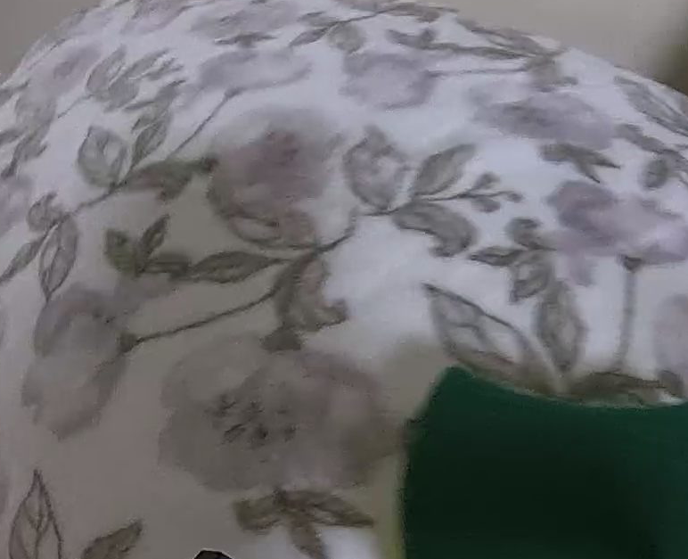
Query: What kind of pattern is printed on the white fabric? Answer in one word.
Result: Floral
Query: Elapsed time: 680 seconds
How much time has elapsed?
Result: 680 seconds
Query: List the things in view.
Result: Flower-patterned white fabric, dark green object with a yellowish edge
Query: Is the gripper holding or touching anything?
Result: No, the gripper does not appear to be holding anything.
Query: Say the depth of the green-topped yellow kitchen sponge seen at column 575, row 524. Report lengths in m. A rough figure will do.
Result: 0.11
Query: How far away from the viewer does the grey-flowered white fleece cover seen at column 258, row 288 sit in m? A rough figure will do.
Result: 0.20
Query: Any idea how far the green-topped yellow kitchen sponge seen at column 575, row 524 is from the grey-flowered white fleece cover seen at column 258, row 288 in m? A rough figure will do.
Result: 0.13
